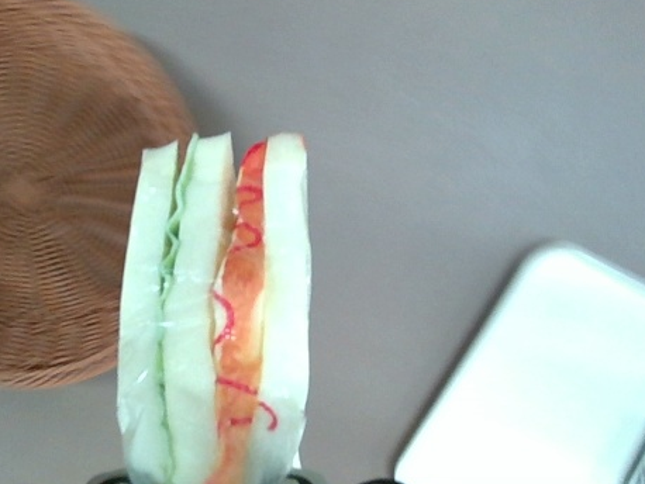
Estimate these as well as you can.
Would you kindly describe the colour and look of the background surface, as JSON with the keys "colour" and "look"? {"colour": "grey", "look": "plain and smooth"}
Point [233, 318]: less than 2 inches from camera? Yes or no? no
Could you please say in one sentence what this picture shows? A wrapped sandwich, possibly a toy, is seen close to the camera above a plain grey surface, with part of a brown woven basket on the left and a pale, round-cornered object at the lower right.
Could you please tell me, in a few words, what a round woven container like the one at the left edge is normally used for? Holding or carrying items
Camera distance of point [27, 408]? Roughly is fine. about 19 inches
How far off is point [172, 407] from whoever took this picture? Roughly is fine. about 4 inches
